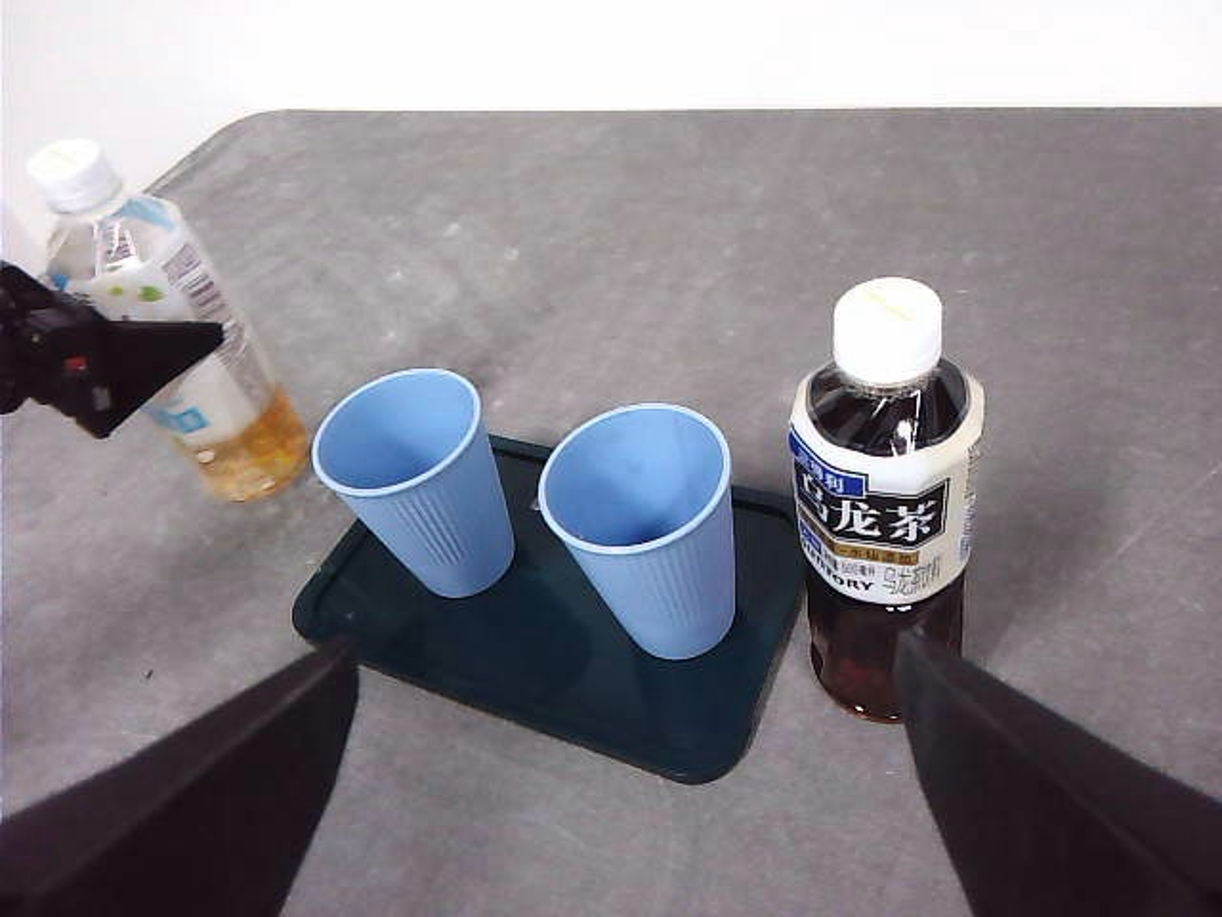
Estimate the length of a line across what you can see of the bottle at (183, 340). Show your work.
Physical size: about 22.4 cm
Edge pixels: (44, 149), (287, 482)
Size in pixels = sqrt((287 - 44)^2 + (482 - 149)^2) = 412 px
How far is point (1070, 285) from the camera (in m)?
0.53
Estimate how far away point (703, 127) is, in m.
0.75
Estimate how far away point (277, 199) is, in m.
0.82
